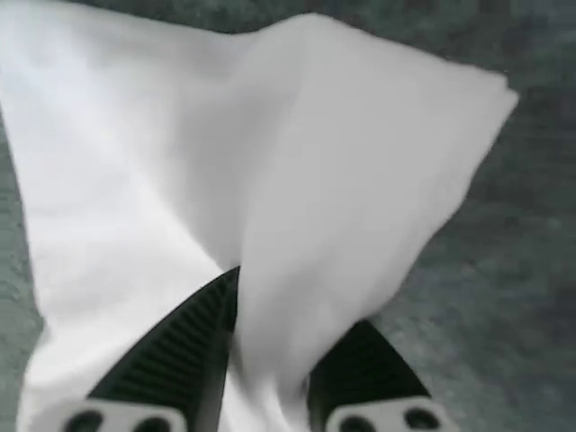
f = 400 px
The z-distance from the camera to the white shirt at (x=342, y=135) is 12.2 centimeters.
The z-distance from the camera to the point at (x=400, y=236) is 12.8 centimeters.
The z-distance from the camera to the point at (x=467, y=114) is 11.6 centimeters.
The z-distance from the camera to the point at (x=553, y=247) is 13.2 centimeters.
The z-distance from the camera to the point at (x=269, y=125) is 12.5 centimeters.
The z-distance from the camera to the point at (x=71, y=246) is 14.5 centimeters.
